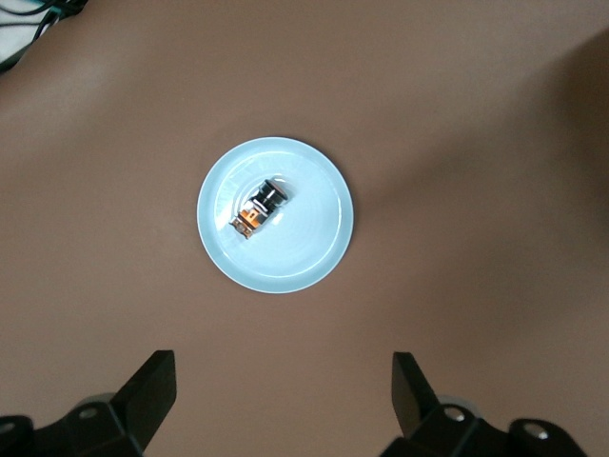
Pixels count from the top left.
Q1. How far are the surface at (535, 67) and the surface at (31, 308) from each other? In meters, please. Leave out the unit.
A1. 0.692

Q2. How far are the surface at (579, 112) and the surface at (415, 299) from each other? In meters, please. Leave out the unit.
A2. 0.281

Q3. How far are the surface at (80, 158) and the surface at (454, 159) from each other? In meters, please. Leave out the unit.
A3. 0.453

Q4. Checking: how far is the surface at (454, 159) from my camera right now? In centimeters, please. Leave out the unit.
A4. 42.7

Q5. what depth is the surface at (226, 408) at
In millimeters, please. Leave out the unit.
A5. 503

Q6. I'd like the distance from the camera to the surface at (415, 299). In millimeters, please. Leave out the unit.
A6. 460

